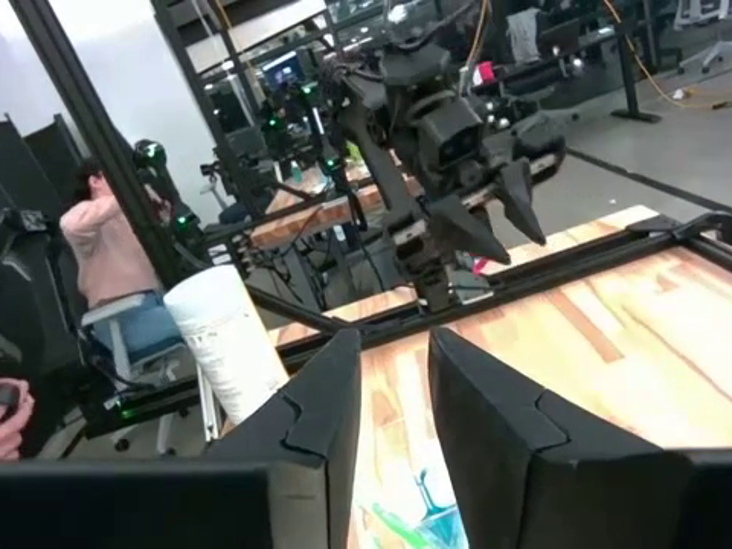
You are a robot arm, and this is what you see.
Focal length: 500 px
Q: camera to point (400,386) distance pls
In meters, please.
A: ~0.66 m
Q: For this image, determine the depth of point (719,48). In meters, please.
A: ~4.19 m
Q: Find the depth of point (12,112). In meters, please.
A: ~3.30 m
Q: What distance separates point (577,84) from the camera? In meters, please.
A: ~4.49 m
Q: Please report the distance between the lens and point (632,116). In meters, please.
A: ~3.99 m
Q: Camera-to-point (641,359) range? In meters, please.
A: ~0.55 m
